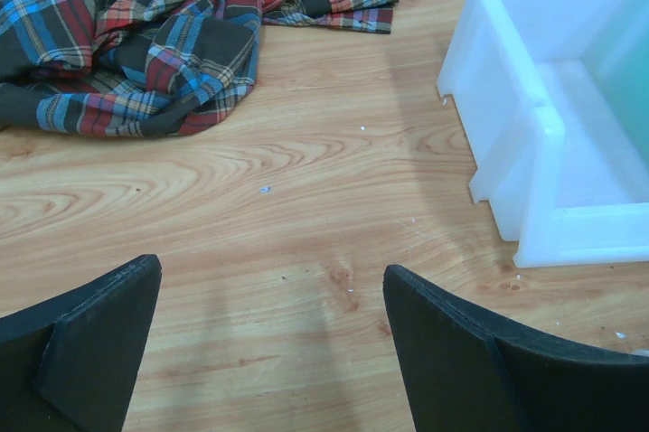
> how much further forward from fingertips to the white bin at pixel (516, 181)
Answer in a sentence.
Only counting the approach direction, the white bin is forward of the fingertip plane by 2.4 in.
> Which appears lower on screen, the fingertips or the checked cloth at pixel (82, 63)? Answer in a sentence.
In the photo, the fingertips appear lower than the checked cloth at pixel (82, 63).
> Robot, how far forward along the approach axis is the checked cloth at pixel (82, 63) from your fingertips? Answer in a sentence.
For the fingertips to be even with the checked cloth, the arm must advance 6.9 in.
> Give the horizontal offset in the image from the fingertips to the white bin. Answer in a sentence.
With respect to the gripper tips, the lateral displacement of the white bin is 4.8 in to the right.
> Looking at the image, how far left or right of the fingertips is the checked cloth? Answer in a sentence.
The left/right displacement of the checked cloth relative to the tool tip is 5.4 in to the left.
